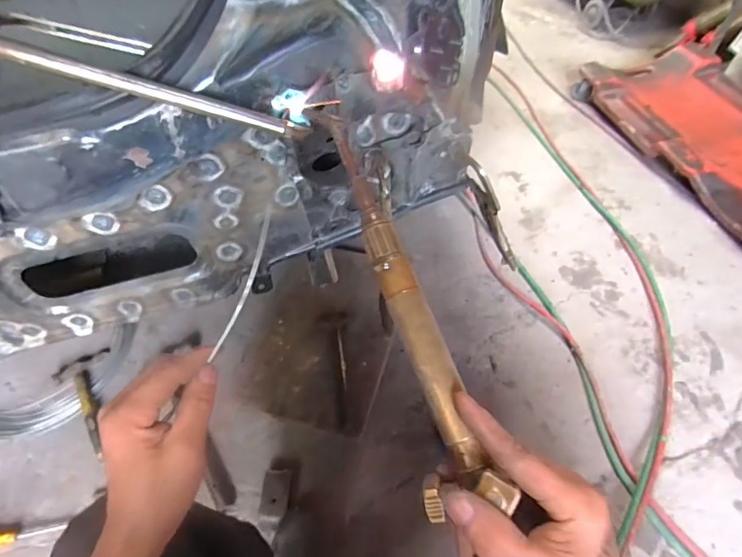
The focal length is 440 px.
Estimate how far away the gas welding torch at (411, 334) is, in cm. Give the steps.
Opposite edges: (312, 110), (505, 514)
True size across the line of sight ~ 30.9 cm
Size in pixels = sqrt((505 - 312)**2 + (514 - 110)**2) = 448 px
Distance = focal length * true size / size in pixels = 440 * 30.9 / 448 = 30.3 cm
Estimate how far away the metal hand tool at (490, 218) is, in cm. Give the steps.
Opposite edges: (467, 155), (517, 268)
True size across the line of sight ~ 18.2 cm
Size in pixels = sqrt((517 - 467)**2 + (268 - 155)**2) = 124 px
Distance = focal length * true size / size in pixels = 440 * 18.2 / 124 = 64.6 cm
